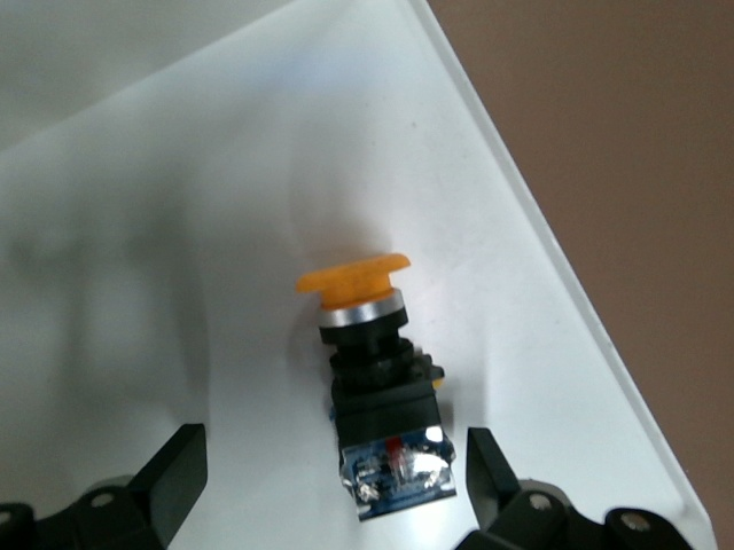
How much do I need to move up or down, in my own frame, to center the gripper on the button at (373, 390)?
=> Up by 25 millimeters.
